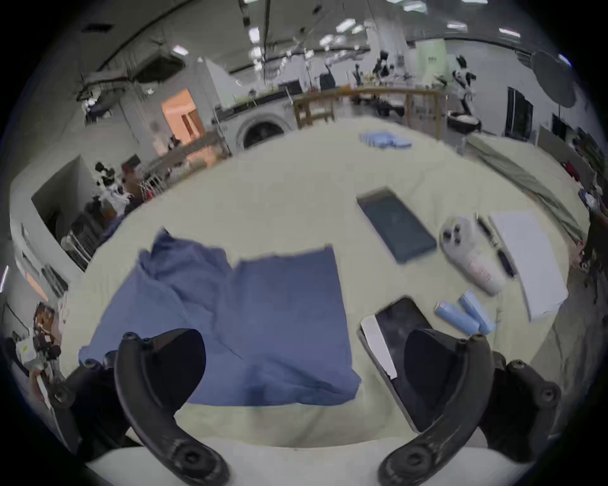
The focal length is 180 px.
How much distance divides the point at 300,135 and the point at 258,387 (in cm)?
95.3

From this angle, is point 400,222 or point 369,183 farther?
point 369,183

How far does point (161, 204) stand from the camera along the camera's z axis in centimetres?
73.5

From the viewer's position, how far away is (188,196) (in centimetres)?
64.8

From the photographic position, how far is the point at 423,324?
0.169 metres

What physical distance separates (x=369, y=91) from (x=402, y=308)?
1720 mm

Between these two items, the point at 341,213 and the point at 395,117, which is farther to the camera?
the point at 395,117

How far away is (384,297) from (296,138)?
2.671 feet

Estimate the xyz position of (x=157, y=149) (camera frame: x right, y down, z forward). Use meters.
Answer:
(-4.899, -3.113, 4.146)

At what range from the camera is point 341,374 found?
0.169 metres

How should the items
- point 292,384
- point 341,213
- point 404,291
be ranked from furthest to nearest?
point 341,213
point 404,291
point 292,384

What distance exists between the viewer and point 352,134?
2.127 feet

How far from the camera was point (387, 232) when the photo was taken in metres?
0.280

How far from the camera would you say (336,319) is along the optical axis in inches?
8.45

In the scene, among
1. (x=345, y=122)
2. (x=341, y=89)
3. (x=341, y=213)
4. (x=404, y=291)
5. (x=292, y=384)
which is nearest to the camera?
(x=292, y=384)

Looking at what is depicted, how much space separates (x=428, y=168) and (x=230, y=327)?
0.567 meters

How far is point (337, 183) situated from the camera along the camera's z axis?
1.342ft

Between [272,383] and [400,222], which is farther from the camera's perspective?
[400,222]

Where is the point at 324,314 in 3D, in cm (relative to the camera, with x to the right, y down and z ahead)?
(2.7, 9.3, 22.3)

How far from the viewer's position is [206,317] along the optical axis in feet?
0.848

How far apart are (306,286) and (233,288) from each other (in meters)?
0.128

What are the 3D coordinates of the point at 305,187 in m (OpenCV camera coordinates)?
(0.004, -0.137, 0.430)

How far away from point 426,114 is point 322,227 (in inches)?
195.04
